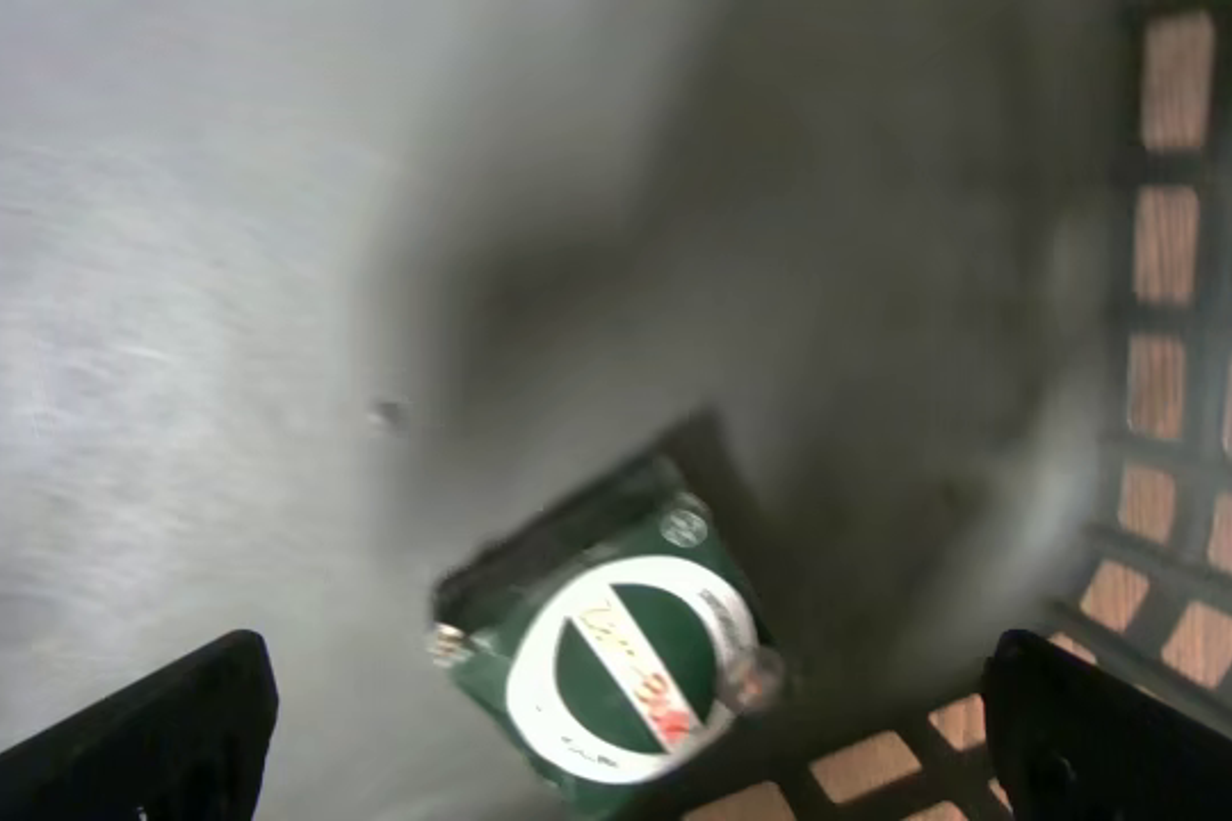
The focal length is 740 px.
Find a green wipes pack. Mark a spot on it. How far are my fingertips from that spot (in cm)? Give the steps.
Where the fingertips would meet: pixel (613, 673), depth ≈ 9.5 cm
Green wipes pack: pixel (598, 630), depth ≈ 15.6 cm
Ahead = object depth − fingertip depth = 15.6 − 9.5 = 6.1 cm
Right of the fingertips ≈ -0.4 cm
Down from the fingertips ≈ 1.2 cm
Straight-line distance = √(ahead² + right² + down²) = √(6.1² + (-0.4)² + 1.2²) = 6.2 cm
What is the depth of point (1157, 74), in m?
0.162
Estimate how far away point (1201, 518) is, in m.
0.179
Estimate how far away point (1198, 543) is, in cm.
18.1
